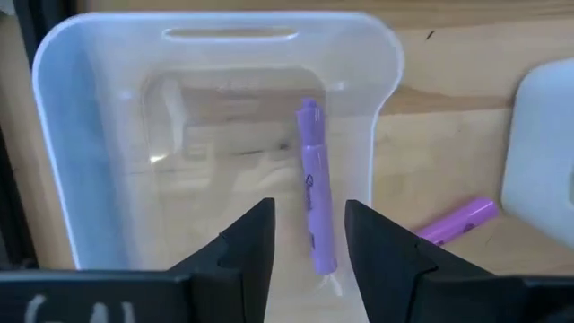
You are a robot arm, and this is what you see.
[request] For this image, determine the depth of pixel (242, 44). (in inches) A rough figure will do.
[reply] Approximately 7 inches
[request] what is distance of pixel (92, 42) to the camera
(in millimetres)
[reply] Approximately 168 millimetres
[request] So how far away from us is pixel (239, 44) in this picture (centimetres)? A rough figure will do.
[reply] Approximately 18 centimetres
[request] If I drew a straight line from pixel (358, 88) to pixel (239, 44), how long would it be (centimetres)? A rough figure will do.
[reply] Approximately 8 centimetres
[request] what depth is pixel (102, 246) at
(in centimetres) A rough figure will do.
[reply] Approximately 18 centimetres
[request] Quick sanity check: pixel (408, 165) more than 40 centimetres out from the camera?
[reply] No
